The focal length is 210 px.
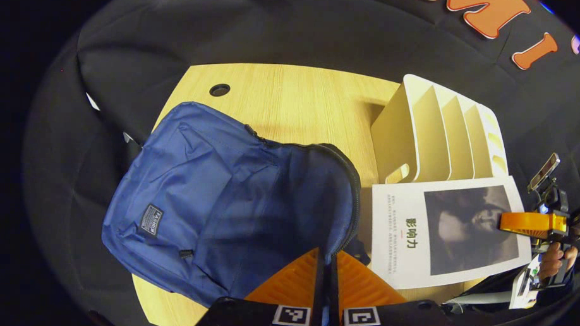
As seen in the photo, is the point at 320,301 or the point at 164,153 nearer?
the point at 320,301

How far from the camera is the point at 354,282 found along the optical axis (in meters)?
0.090

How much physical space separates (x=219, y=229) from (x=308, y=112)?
1.256 ft

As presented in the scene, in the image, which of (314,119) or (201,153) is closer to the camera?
(201,153)

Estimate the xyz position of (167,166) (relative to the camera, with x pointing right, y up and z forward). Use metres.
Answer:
(-0.177, -0.003, 0.253)

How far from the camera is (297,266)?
4.44 inches

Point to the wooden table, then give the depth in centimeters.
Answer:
(298, 98), 52.5 centimeters

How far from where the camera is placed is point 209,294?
19.9 cm

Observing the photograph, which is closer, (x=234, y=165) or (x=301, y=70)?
(x=234, y=165)

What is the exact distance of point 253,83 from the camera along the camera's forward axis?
1.764 feet

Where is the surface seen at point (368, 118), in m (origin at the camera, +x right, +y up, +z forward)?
(0.213, 0.144, 0.519)

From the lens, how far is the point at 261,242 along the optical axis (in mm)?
236

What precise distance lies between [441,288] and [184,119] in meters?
0.685

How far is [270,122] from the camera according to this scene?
479mm

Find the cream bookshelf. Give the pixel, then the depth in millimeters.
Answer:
[443, 136], 320 millimeters

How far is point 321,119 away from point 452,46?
497 millimetres

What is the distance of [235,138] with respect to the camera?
30.8 cm

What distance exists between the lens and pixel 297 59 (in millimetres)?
549

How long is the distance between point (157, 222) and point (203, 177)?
10.1 cm

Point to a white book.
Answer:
[443,231]

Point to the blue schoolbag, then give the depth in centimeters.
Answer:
[222, 199], 26.7 centimeters
